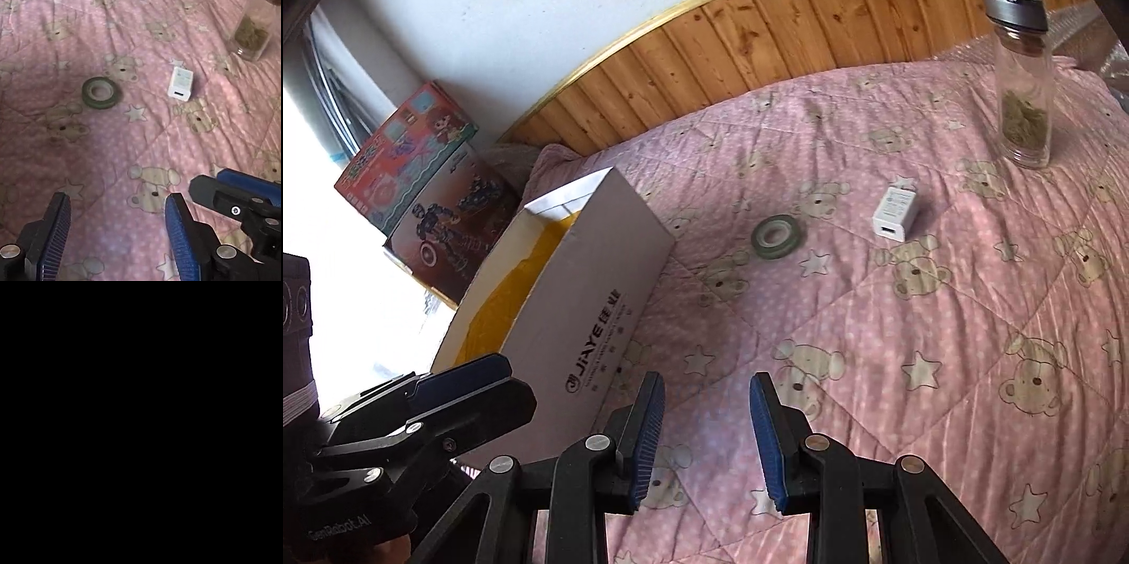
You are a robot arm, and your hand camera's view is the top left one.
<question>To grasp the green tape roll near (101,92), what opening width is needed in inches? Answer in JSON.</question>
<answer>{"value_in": 1.9}</answer>
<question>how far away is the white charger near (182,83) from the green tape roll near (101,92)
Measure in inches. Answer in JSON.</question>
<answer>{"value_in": 4.3}</answer>
